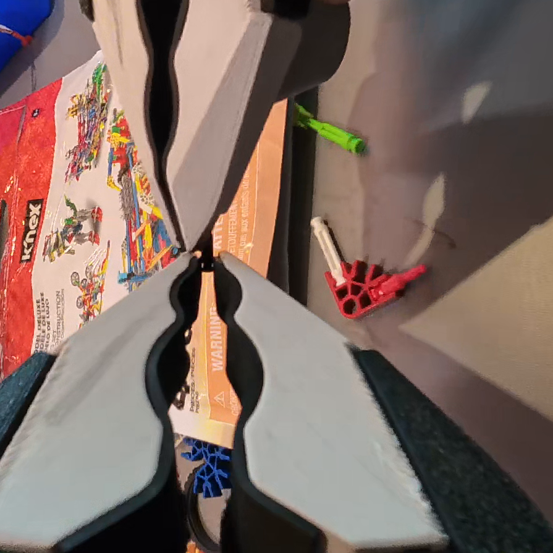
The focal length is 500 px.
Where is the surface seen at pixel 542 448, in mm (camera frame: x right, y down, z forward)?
(81, 56, 167)

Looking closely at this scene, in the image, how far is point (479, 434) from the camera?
17.8 centimetres

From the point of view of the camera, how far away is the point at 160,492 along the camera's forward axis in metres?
0.066

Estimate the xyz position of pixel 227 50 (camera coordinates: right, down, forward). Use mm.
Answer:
(-12, -47, 108)

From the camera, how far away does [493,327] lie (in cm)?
18.1

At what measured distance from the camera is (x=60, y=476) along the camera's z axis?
66 mm

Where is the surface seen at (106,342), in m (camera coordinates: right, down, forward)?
(-0.034, 0.013, 0.094)

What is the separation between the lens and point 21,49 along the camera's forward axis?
456 mm

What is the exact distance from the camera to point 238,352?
0.339ft

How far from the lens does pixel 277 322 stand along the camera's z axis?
10.5 centimetres

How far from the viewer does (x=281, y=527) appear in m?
0.066

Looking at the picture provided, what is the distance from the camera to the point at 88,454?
70mm
